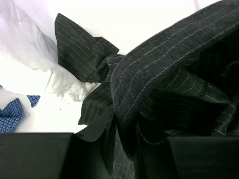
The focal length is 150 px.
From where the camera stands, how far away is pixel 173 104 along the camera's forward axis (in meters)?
0.218

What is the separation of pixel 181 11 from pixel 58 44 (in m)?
0.285

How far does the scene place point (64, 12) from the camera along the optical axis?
1.221 ft

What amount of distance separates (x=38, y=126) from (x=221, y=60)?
40.6cm

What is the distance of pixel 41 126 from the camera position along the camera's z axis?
0.349m

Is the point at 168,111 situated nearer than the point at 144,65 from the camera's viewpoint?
No

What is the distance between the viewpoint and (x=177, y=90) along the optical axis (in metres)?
0.159

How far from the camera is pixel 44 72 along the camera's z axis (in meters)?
0.213

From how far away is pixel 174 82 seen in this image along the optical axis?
0.151m

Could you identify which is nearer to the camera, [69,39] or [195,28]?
[195,28]

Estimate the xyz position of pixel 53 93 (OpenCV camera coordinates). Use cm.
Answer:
(-11.7, 0.6, 24.8)

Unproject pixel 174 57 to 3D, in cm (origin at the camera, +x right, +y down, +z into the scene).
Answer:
(3.1, -1.9, 8.7)

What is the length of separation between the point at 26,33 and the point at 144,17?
0.835 ft

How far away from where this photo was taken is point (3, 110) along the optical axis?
0.364 metres

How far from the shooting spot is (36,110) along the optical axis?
355mm

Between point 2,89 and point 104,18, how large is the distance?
320 millimetres

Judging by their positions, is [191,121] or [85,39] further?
[85,39]
